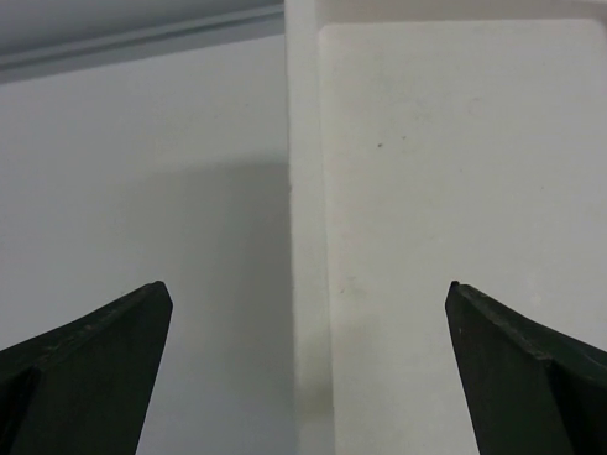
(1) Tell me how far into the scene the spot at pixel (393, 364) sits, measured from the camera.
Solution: about 21.9 cm
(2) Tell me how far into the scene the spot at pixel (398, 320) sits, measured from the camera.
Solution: about 22.4 cm
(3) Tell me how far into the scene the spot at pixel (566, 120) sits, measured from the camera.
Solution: about 24.5 cm
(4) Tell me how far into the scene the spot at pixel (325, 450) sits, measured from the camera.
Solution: about 18.1 cm
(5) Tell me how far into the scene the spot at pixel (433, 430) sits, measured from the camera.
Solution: about 21.2 cm
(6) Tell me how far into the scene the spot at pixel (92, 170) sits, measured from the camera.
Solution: about 50.5 cm
